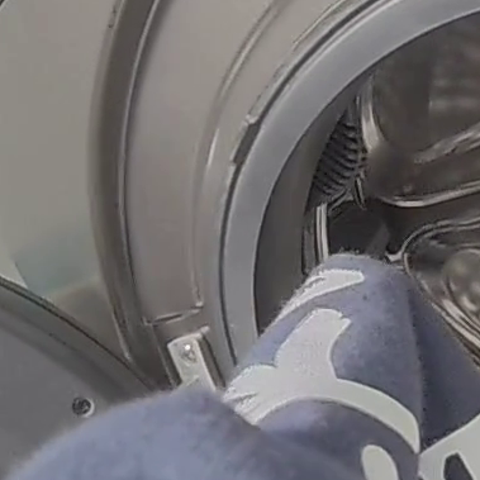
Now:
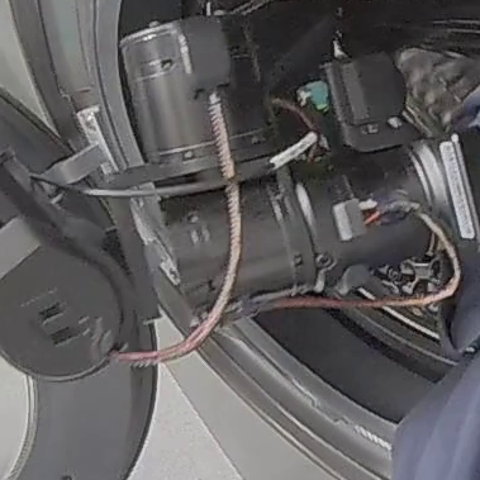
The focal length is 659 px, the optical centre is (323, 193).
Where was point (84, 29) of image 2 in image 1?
[195, 233]
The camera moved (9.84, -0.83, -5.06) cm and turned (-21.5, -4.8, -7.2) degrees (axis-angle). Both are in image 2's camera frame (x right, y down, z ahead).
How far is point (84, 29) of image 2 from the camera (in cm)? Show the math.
In image 1: (195, 233)
Lens distortion: too large to triangulate
Estimated depth ≈ 32.9 cm
